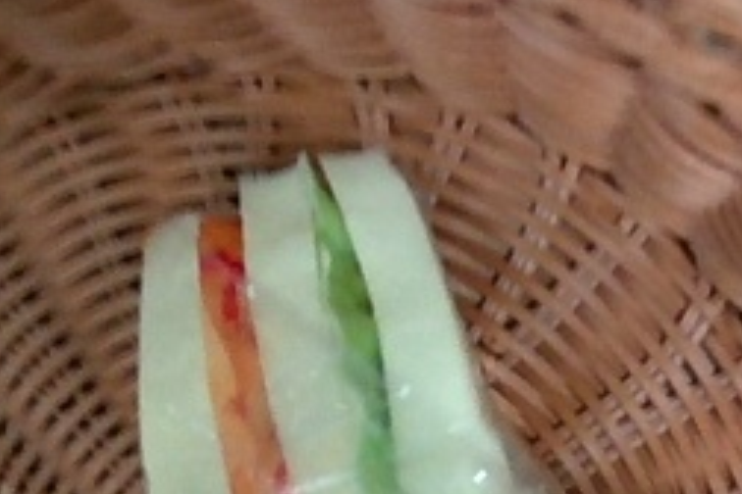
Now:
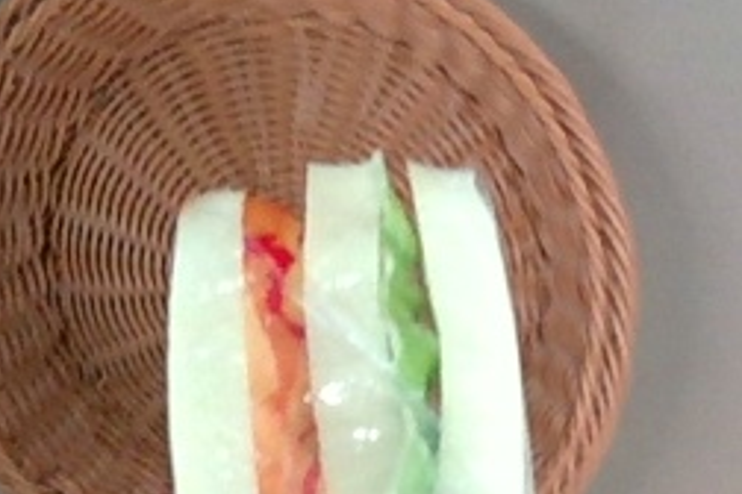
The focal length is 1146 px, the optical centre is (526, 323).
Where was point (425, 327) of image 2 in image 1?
moved
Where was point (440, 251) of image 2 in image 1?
moved
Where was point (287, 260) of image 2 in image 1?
moved
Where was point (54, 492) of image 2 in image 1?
out of view
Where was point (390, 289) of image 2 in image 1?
moved
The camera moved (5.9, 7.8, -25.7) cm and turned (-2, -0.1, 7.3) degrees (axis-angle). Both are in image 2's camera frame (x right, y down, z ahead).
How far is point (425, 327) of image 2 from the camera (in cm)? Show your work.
Match in image 1: it moved, so can't triangulate
Estimated depth: about 14.6 cm
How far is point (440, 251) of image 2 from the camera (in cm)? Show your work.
Match in image 1: it moved, so can't triangulate
Estimated depth: about 14.9 cm
